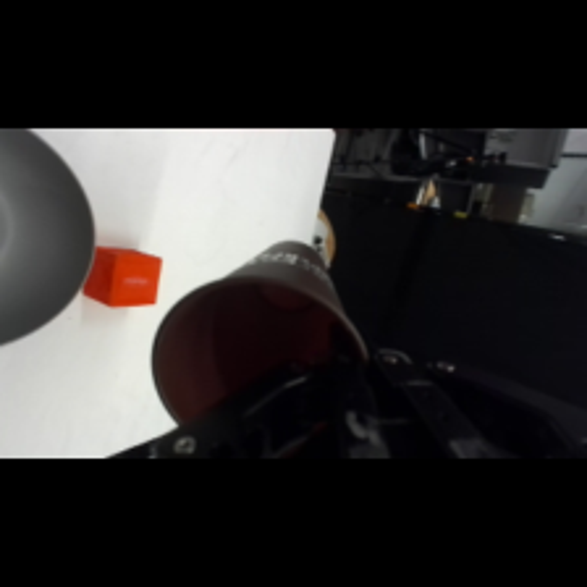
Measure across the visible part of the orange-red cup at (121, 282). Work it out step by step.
Actual size ≈ 6.1 cm
Edge pixels: (118, 308), (126, 251)
Apparent size = √((126 - 118)² + (308 - 251)²) = 58 px
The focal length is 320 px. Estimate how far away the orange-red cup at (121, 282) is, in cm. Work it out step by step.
Distance = focal length × actual size / apparent size = 320 × 6.1 / 58 = 33.7 cm
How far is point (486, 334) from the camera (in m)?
1.103
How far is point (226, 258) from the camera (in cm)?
52.3
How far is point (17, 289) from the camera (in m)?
0.275
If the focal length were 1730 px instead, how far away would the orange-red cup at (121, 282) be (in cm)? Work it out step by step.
Distance = focal length × actual size / apparent size = 1730 × 6.1 / 58 = 181.9 cm
